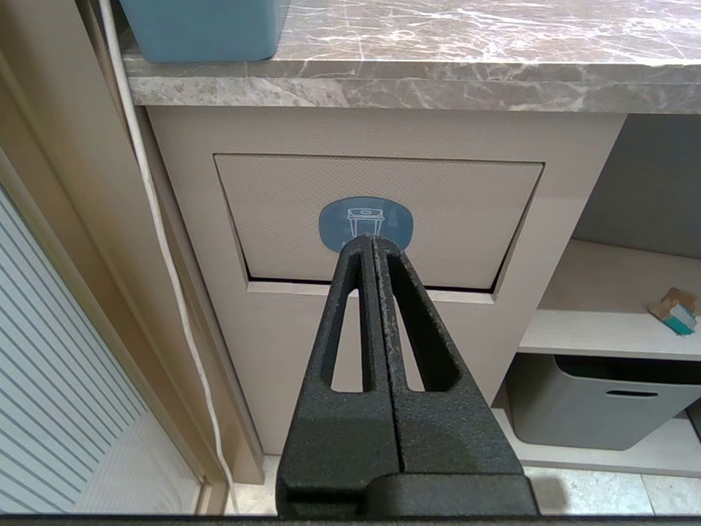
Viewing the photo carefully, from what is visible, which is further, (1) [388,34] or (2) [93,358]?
(2) [93,358]

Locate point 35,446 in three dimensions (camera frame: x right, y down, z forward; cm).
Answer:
(-28.2, 16.5, 40.9)

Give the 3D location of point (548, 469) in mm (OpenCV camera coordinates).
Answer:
(403, 420, 971)

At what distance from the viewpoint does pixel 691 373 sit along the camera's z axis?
78.3cm

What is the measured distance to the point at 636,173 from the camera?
2.195 feet

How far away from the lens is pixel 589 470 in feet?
3.18

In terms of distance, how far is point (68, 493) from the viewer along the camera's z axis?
45.6 centimetres

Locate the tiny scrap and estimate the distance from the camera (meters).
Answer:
(671, 310), 0.669 meters

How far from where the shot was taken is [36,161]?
1.164 ft

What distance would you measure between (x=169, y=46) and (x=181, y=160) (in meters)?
0.14

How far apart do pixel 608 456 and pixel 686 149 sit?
637 mm

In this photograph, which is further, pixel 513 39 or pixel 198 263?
pixel 198 263

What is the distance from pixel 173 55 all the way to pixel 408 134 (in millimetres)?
194

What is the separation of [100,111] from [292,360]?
0.45 m

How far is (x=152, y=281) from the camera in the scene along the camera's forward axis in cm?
50.4

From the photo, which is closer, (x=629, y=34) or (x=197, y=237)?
(x=629, y=34)

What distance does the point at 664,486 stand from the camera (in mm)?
950

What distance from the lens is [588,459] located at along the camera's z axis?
957mm
